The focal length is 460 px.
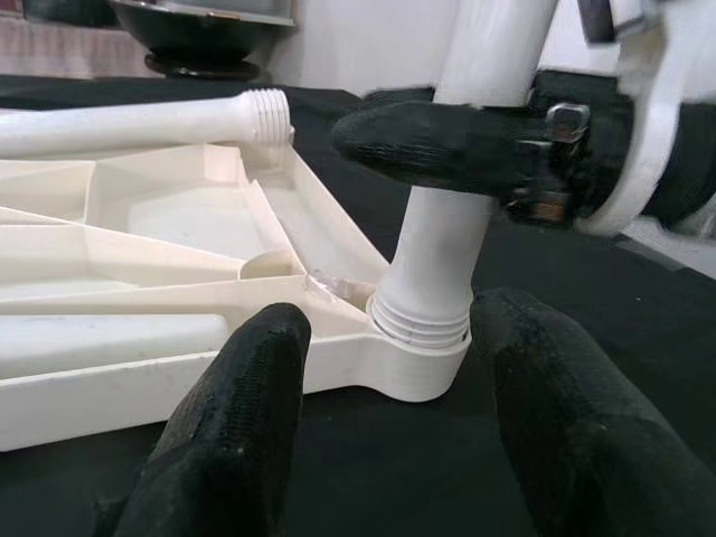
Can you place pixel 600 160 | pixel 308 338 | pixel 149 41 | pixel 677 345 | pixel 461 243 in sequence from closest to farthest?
pixel 308 338
pixel 600 160
pixel 461 243
pixel 677 345
pixel 149 41

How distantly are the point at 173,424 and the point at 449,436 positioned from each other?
0.186 m

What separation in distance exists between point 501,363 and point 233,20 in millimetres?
979

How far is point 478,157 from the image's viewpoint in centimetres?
14.9

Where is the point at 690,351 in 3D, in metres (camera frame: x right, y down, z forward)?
(0.241, 0.061, 0.336)

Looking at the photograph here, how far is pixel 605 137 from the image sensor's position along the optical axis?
15.7 cm

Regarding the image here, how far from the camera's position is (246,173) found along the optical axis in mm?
433

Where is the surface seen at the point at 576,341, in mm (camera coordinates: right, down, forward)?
(34, 11, 72)

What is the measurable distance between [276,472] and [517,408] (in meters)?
0.039

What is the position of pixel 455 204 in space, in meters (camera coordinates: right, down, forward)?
(0.040, -0.026, 0.189)

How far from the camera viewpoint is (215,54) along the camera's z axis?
93.7 cm

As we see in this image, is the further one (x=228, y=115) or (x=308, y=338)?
(x=228, y=115)

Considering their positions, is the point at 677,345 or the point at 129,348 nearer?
the point at 129,348

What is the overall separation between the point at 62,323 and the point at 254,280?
0.082 m

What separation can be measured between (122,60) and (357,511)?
1176 mm

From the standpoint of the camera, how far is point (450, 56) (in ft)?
0.573

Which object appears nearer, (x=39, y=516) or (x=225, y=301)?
(x=39, y=516)

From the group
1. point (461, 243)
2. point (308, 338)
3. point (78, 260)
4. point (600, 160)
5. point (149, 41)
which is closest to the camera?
point (308, 338)

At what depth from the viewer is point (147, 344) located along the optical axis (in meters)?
0.195

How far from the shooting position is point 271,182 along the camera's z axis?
0.434 m

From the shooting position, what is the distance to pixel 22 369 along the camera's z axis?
0.607 feet

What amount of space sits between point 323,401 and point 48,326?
0.124m

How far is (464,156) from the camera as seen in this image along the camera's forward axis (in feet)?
0.482
